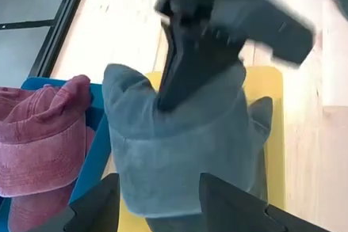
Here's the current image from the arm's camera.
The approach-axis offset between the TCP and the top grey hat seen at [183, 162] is 13.7 centimetres.
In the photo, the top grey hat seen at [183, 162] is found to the right of the gripper.
